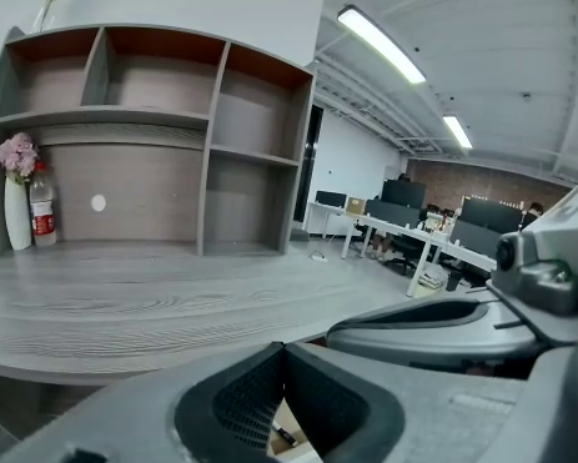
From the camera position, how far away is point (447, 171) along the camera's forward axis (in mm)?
3883

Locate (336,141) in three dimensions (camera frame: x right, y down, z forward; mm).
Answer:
(983, -1888, 3750)

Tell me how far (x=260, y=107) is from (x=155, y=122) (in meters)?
0.313

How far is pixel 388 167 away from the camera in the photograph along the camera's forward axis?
4.513 m

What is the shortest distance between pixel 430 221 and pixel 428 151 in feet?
12.162

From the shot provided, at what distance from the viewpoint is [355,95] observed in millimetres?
3077

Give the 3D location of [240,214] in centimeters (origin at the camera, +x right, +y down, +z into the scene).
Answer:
(-16.0, -5.9, 61.2)

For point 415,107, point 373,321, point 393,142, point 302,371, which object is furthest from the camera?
point 393,142

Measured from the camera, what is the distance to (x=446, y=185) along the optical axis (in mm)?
3900

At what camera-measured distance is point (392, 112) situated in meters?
3.174

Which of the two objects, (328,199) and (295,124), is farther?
(328,199)

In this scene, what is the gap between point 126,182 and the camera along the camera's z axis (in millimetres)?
426

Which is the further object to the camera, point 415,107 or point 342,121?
point 342,121

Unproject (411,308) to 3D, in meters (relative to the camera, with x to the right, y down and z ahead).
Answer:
(0.077, 0.047, 0.100)

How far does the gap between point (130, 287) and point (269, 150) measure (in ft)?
1.770

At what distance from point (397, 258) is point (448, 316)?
11.373 ft

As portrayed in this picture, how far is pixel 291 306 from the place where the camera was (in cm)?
31.6

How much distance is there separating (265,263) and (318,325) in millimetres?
242

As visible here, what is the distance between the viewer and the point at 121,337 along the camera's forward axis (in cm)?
16.6

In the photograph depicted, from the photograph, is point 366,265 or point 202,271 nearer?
point 202,271

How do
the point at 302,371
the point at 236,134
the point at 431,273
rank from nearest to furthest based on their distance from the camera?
1. the point at 302,371
2. the point at 236,134
3. the point at 431,273

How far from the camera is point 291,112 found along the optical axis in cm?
57.4

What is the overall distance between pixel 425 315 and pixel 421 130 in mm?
4966
